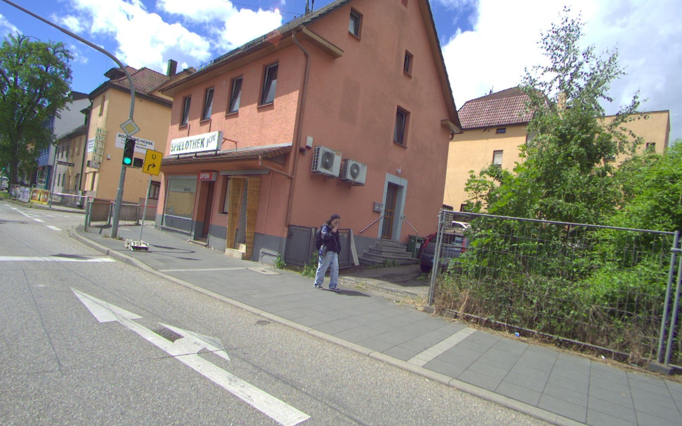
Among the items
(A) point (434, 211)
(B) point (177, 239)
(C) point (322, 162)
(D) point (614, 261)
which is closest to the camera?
(D) point (614, 261)

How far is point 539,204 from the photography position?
7.29 m

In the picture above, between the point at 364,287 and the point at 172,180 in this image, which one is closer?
the point at 364,287

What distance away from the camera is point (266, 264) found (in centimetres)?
1087

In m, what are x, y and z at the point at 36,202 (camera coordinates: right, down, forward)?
(-19.68, -0.64, 24.24)

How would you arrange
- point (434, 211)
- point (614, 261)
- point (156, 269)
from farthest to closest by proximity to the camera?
point (434, 211) > point (156, 269) > point (614, 261)

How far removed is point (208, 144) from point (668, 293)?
12.2 metres

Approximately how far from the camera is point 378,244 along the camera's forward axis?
1353 cm

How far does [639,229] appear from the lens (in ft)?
20.4

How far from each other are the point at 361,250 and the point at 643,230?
859 centimetres

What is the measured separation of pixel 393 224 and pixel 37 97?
102 ft

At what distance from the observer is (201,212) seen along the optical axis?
14.6 m

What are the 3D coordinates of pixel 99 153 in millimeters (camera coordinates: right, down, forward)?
(-16138, -3787, 25124)

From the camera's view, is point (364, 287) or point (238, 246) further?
point (238, 246)

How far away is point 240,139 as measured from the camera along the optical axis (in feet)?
42.3

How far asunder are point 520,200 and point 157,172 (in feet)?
29.9

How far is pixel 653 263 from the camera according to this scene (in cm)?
577

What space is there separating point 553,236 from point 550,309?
2.74 meters

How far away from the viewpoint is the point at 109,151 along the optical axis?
2591 cm

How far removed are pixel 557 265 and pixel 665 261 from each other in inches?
74.0

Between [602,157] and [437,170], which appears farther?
[437,170]

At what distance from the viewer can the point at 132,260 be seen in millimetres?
8490

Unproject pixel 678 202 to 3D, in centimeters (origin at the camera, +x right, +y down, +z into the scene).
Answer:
(536, -16, 579)
